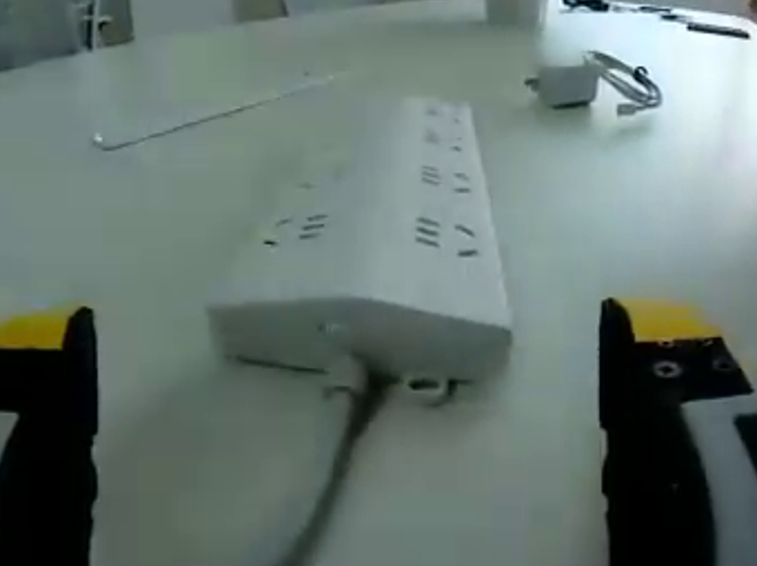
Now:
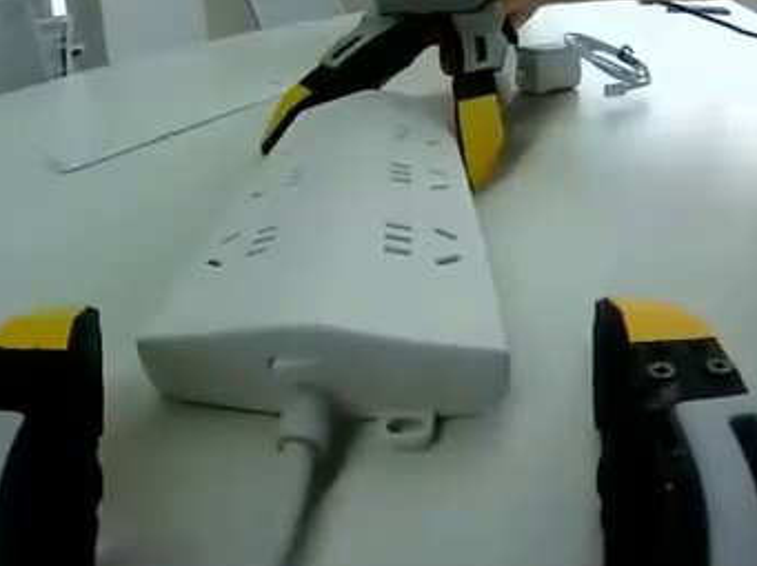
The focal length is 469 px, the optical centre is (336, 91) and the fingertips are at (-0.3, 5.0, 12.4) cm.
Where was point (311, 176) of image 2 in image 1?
[354, 172]
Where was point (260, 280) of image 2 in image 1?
[312, 259]
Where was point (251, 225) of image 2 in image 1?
[302, 212]
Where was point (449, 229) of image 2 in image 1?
[469, 227]
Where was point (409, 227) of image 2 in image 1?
[437, 223]
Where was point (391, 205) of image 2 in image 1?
[422, 202]
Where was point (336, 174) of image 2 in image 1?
[375, 171]
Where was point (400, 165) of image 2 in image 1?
[430, 167]
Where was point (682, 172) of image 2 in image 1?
[686, 186]
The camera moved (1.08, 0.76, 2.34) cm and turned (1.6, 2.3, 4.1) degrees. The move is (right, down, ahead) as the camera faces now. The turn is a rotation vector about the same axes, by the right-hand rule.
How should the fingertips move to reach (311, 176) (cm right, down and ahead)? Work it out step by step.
Match in image 1: (354, 172)
Lens distortion: small
Corrected for the turn = (354, 172) rotated by (-1.6, -2.3, -4.1) degrees = (341, 185)
Parallax in x = 341 - 311 = 30 px
Pixels from centre = 341 - 336 = 5 px
Depth = (focal length * move right - pixels from centre * move ahead) / parallax = (469 * 1.08 - 5 * 2.34) / 30 = (506.52 - 11.7) / 30 = 494.82 / 30 = 16.5 cm
Right of the camera = (x - centre x) * depth / focal length = (311 - 336) * 16.5 / 469 = -0.9 cm
Down from the camera = (y - centre y) * depth / focal length = (176 - 91) * 16.5 / 469 = 3.0 cm
From the fingertips = (right, down, depth) - fingertips = (-0.9, 3.0, 16.5) - (-0.3, 5.0, 12.4) = (-0.6, -2.0, 4.1) cm
Between the fingers? no
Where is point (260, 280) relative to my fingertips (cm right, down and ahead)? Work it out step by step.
Match in image 1: (312, 259)
Lens distortion: too large to triangulate
Depth ~ 10.6 cm
Right of the camera ~ -1.8 cm
Down from the camera ~ 4.6 cm
From the fingertips = (right, down, depth) - fingertips = (-1.8, 4.6, 10.6) - (-0.3, 5.0, 12.4) = (-1.5, -0.4, -1.8) cm
Between the fingers? yes
